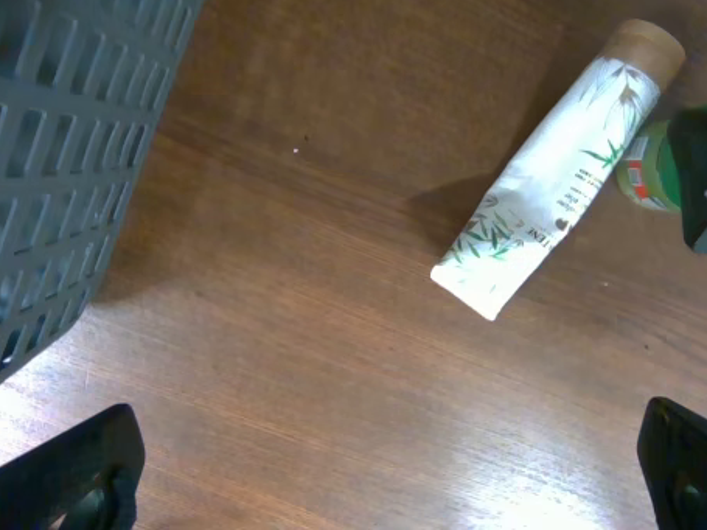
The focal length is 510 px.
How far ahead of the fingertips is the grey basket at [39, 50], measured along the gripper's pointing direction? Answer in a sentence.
Along the gripper's pointing direction, the grey basket at [39, 50] lies ahead of the fingertips by 11.9 centimeters.

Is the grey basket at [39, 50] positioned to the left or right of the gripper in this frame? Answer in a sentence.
From the hand's current position, the grey basket at [39, 50] is to the left.

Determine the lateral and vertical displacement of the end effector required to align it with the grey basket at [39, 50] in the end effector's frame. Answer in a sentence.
It's 12.5 centimeters to the left and 5.8 centimeters up in the gripper's frame.

